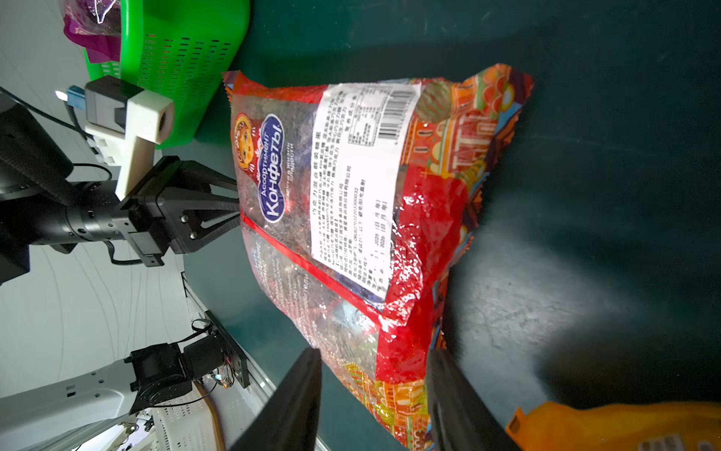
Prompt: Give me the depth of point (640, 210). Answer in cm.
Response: 9.5 centimeters

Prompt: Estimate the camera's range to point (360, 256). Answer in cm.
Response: 13.3 centimeters

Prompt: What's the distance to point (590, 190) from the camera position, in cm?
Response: 10.4 centimeters

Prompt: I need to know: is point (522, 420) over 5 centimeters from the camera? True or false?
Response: True

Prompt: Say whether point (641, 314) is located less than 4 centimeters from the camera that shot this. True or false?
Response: False

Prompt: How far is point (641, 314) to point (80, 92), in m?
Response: 0.371 meters

